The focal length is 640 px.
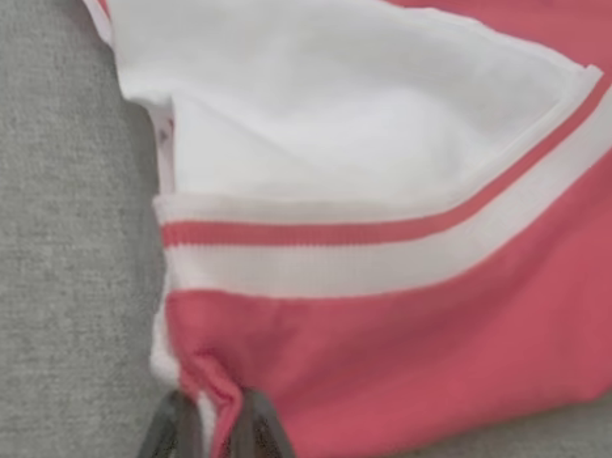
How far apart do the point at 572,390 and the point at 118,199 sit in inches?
4.11

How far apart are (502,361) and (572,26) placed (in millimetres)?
159

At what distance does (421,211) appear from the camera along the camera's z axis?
0.134 metres

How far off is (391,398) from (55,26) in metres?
0.135

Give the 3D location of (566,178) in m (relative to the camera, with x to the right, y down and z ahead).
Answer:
(0.062, -0.011, 0.168)

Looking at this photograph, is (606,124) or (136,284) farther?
(606,124)

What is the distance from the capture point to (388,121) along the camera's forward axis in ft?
0.517

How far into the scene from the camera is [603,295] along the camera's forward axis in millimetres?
157

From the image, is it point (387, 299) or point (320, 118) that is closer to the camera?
point (387, 299)

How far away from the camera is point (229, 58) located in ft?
0.509

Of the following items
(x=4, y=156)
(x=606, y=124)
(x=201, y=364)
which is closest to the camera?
(x=201, y=364)

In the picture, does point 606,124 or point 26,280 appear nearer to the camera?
point 26,280

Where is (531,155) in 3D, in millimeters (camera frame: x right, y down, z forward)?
(53, -17, 166)

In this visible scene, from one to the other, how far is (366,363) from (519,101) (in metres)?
0.087

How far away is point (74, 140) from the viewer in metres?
0.149

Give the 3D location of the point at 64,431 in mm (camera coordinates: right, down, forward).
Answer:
(-40, 33, 99)

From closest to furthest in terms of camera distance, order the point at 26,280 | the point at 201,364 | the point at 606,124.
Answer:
the point at 201,364 < the point at 26,280 < the point at 606,124

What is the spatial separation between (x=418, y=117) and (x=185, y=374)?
92mm

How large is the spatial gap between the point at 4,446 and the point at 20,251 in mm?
42

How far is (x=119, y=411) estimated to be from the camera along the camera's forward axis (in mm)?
105

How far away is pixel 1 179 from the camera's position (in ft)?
0.436

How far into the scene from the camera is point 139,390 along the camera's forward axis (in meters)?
0.109

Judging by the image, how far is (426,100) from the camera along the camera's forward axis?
16.6 centimetres
